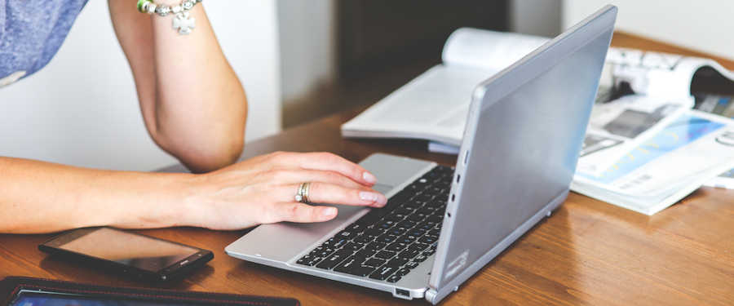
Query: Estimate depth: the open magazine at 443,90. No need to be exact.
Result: It's 1.30 m away.
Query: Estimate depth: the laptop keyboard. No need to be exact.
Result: It's 0.95 m away.
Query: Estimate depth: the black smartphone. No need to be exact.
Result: It's 0.93 m away.
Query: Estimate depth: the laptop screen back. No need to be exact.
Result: It's 0.87 m away.
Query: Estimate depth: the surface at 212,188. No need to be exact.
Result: It's 1.02 m away.
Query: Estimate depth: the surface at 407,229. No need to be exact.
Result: It's 0.96 m away.
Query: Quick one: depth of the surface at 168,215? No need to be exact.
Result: 1.00 m.
